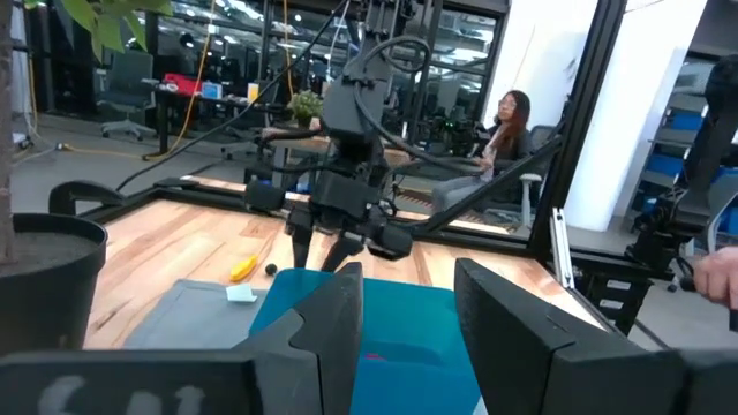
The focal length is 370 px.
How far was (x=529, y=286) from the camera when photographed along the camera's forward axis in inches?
23.92

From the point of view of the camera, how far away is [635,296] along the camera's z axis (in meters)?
0.744

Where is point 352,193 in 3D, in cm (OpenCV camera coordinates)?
(-2.0, -1.7, 35.7)

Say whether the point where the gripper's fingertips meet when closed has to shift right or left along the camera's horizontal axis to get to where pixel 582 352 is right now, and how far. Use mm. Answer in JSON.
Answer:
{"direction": "right", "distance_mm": 22}

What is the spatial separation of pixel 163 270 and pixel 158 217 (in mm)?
190

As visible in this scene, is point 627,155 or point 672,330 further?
point 627,155

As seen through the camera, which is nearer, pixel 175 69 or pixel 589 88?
pixel 589 88

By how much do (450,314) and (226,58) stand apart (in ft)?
14.057

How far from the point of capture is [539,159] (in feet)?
2.215

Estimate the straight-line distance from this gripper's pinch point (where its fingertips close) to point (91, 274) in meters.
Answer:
0.287

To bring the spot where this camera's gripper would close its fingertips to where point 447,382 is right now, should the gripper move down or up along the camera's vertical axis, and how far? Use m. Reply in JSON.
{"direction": "down", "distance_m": 0.105}

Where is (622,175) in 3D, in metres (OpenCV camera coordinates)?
(2.505, -0.355, 3.720)

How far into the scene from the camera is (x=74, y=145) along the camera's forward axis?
364.6 centimetres

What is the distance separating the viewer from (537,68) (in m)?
3.753

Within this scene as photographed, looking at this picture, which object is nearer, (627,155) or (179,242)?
(179,242)

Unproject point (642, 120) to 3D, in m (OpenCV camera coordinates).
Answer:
(2.630, -0.883, 3.600)

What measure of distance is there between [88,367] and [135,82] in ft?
15.417

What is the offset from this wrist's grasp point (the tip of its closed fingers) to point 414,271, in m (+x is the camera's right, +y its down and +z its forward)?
(0.055, 0.076, 0.478)

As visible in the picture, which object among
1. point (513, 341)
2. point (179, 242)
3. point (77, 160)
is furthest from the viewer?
point (77, 160)

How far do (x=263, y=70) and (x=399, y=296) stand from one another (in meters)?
4.033

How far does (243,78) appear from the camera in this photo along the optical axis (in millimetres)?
3982

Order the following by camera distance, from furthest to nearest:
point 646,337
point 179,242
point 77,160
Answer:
point 77,160 → point 646,337 → point 179,242

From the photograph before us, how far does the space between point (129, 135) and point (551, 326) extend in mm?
4869

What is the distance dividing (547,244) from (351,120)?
0.530 meters

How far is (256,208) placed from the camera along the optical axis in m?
0.380

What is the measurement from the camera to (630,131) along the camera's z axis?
362.4 centimetres

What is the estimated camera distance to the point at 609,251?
78.7 centimetres
